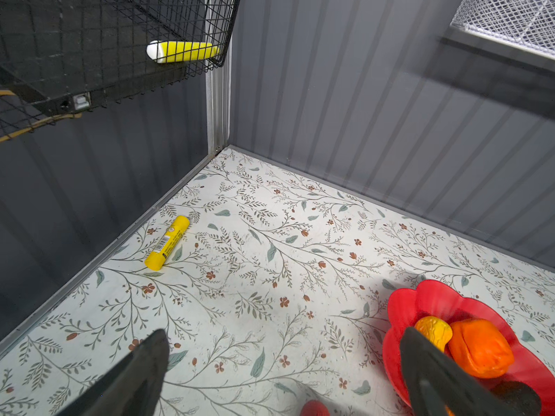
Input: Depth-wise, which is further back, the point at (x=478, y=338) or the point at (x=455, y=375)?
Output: It would be the point at (x=478, y=338).
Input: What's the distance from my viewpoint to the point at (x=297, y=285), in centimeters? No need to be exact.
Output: It's about 40 cm away.
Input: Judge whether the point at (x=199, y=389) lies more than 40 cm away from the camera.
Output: Nope.
